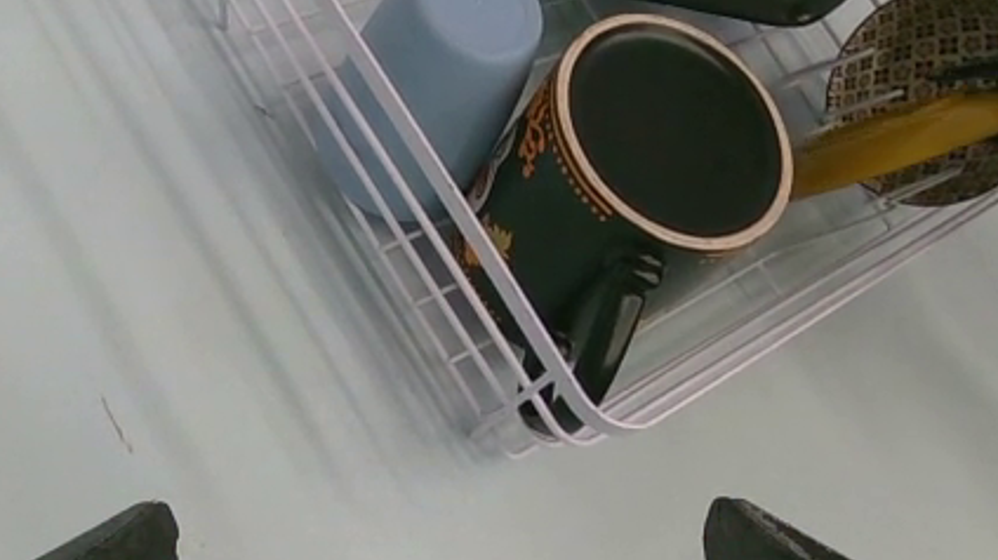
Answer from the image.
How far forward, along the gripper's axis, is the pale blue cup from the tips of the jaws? 22.6 cm
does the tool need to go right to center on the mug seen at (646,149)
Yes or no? yes
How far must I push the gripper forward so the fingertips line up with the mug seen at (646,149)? 20.8 cm
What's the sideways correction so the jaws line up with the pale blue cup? right 0.4 cm
